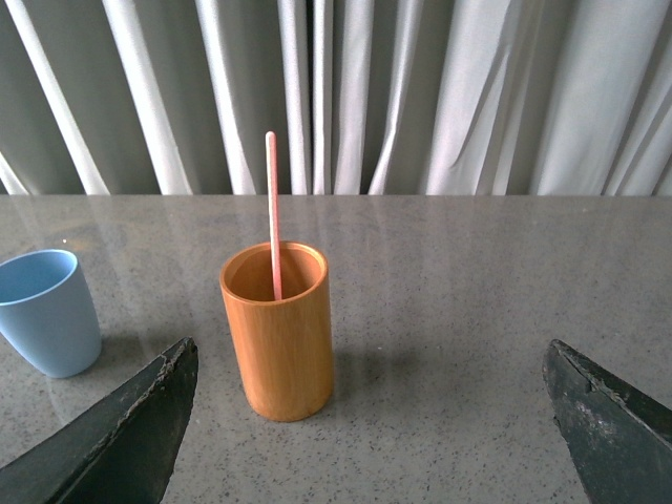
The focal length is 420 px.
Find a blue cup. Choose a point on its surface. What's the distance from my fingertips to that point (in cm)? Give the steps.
Where the fingertips would meet: at (368, 350), depth ≈ 10.0 cm
Blue cup: at (47, 312), depth ≈ 34.1 cm
Ahead = object depth − fingertip depth = 34.1 − 10.0 = 24.1 cm
Right of the fingertips ≈ -24.5 cm
Down from the fingertips ≈ 2.4 cm
Total distance = √(ahead² + right² + down²) = √(24.1² + (-24.5)² + 2.4²) = 34.5 cm
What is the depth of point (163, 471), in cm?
8.4
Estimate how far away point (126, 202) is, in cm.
69.9
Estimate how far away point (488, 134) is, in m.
0.619
